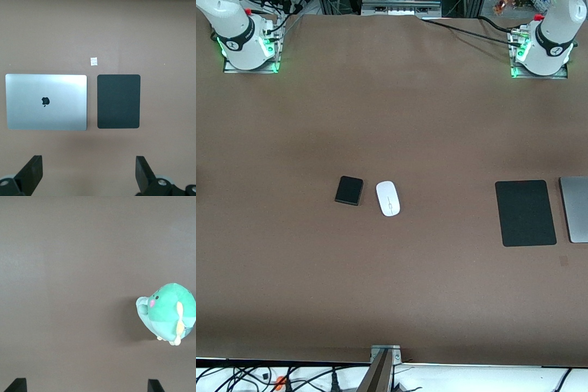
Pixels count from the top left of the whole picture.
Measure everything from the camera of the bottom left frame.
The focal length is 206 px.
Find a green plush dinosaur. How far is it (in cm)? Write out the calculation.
Position in the image: (168, 311)
Endpoints: (158, 290), (182, 338)
Span in the image = √((182 - 158)² + (338 - 290)²) = 54 px
Real span ≈ 11.3 cm
Depth = focal length × real span / span in the image = 206 × 11.3 / 54 = 43.1 cm
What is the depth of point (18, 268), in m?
0.590
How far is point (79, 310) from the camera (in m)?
0.600
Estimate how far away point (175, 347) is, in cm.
60.5
